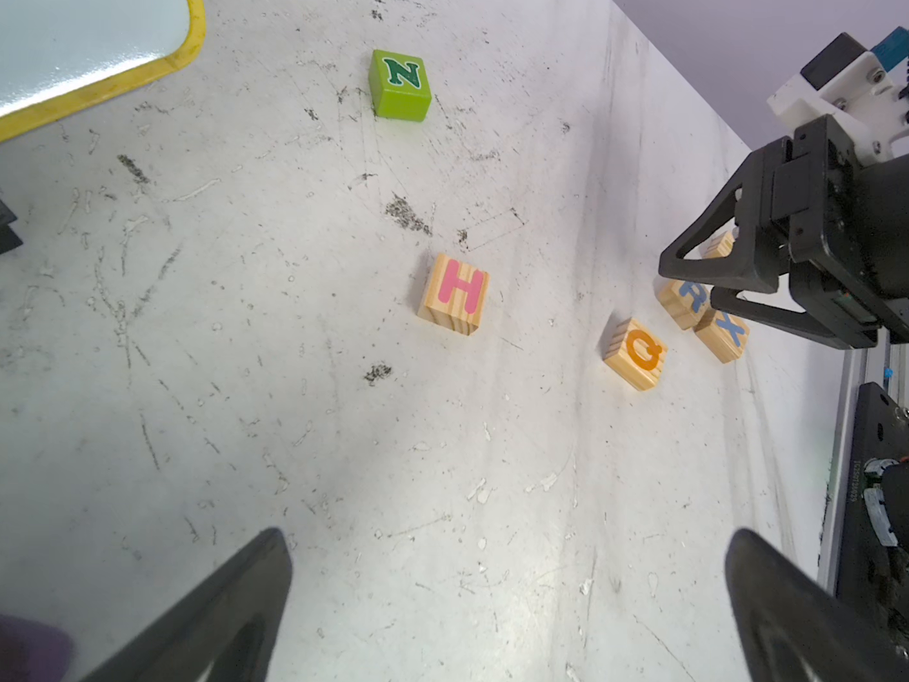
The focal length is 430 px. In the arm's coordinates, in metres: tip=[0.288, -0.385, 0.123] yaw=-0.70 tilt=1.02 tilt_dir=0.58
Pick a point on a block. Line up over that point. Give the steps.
Block: pixel (397, 73)
Spot straight below the gripper: (407, 555)
Gap right in the picture ≈ -0.037 m
Gap up in the picture ≈ 0.225 m
Picture right, in the arm's axes = (cos(yaw), sin(yaw)) = (cos(-0.70), sin(-0.70)) = (0.765, -0.644)
Picture up, in the arm's axes = (-sin(yaw), cos(yaw)) = (0.644, 0.765)
Move = gap right * picture right + gap up * picture up = -0.037 * (0.765, -0.644) + 0.225 * (0.644, 0.765) = (0.117, 0.196) m
New position = tip + move = (0.288, -0.385) + (0.117, 0.196) = (0.405, -0.189) m
Distance to move = sqrt(0.117^2 + 0.196^2) = 0.228 m
Lined up already (within 0.02 m)? 0.228 >= 0.02, so no
